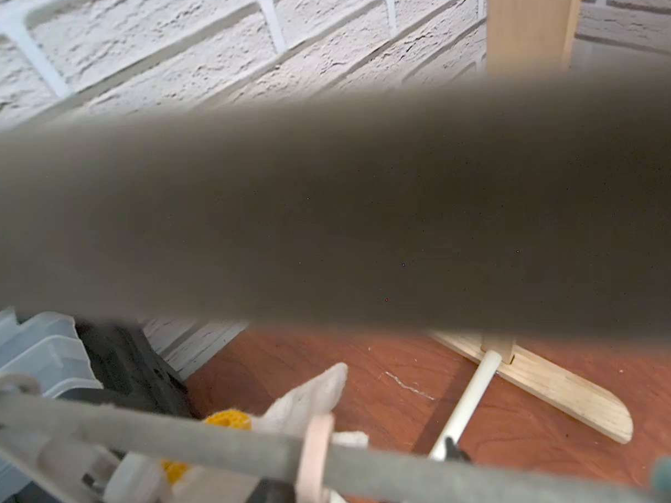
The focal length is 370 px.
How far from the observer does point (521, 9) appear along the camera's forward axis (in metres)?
0.115

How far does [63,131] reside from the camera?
28.9 centimetres

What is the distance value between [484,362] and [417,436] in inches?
3.42

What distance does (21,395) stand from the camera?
9.2 cm

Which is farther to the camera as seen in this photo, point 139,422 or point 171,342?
point 171,342

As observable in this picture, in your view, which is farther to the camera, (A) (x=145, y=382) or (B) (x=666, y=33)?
(B) (x=666, y=33)

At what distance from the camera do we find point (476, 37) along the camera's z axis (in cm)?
50.9

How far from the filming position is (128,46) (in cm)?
28.8

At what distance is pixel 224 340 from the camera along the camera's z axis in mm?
443

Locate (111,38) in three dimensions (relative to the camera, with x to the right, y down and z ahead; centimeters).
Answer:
(-15.5, -14.1, 28.1)

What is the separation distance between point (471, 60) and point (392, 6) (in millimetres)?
178

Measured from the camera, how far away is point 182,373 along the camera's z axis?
16.95 inches

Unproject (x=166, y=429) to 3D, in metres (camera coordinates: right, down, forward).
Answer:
(-0.034, 0.034, 0.079)

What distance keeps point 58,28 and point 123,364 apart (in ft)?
0.699

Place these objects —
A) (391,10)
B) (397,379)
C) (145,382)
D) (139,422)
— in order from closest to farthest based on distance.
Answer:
(139,422), (145,382), (397,379), (391,10)

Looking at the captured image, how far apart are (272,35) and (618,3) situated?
1.534 ft

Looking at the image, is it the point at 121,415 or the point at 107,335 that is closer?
the point at 121,415

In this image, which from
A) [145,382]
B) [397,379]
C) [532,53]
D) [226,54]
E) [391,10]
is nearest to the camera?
[532,53]

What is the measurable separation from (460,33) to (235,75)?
0.323 metres

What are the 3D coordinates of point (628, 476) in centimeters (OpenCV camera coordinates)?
(22.6, 16.2, 26.2)

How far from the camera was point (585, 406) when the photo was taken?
0.943 ft

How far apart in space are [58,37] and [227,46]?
0.374 feet

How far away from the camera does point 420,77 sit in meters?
0.480
